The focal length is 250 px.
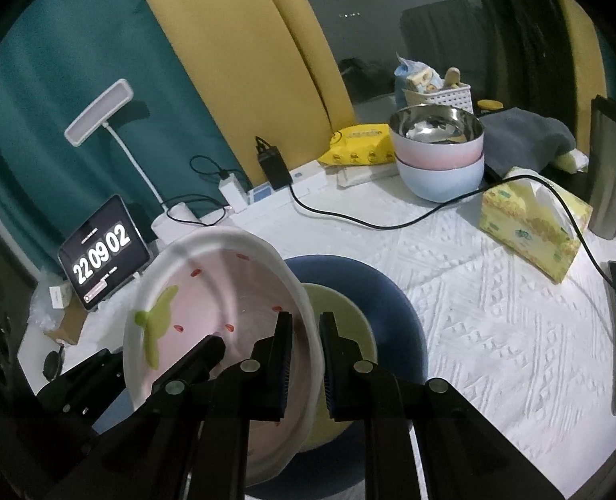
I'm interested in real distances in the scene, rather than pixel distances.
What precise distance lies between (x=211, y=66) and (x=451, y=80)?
38.5 cm

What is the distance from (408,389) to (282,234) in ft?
0.998

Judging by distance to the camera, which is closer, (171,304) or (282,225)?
(171,304)

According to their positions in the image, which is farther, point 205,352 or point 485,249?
point 485,249

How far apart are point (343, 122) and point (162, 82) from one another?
13.38 inches

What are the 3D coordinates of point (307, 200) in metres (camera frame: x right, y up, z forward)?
(-0.001, 0.080, 0.393)

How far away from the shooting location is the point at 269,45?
0.271 meters

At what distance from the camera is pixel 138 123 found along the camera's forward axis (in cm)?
32.3

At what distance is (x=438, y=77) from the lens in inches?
11.08

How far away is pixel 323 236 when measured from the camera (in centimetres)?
31.8

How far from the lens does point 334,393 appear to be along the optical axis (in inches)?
2.65

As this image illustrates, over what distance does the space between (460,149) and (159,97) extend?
0.467 metres

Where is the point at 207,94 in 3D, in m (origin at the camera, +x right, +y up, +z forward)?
(-0.163, 0.255, 0.319)

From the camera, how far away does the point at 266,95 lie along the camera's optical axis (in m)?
0.337

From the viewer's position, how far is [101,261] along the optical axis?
398 mm

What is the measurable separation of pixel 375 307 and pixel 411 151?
0.566ft

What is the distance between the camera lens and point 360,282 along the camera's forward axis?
0.155 meters

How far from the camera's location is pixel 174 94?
12.91 inches

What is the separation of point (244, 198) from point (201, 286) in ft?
0.952

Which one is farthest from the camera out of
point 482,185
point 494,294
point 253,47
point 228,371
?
point 253,47

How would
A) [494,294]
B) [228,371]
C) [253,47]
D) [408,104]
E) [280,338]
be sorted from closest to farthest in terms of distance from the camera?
[228,371] → [280,338] → [494,294] → [253,47] → [408,104]

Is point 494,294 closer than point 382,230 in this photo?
Yes

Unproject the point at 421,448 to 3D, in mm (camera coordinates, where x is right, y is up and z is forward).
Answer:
(33, -57, 47)
